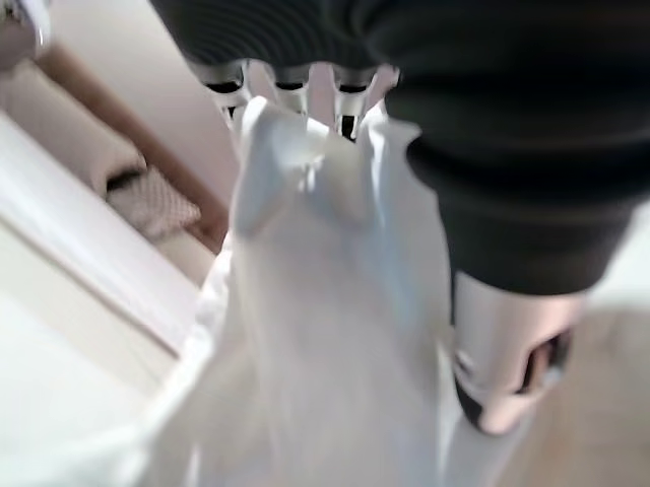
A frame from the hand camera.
The distance between the camera and the point at (253, 329) comes out to 11.5 centimetres.
The range from the camera to the point at (268, 41) is 6.4 centimetres.
The point at (349, 285) is at a depth of 10.9 centimetres.
The distance between the lens and the point at (331, 42) is 6.2 centimetres.
Along the camera's viewing axis, the point at (389, 167) is 11.6 centimetres out.
The camera sees the point at (305, 399) at a depth of 11.7 centimetres.
The camera sees the point at (418, 252) at a depth of 12.0 centimetres.
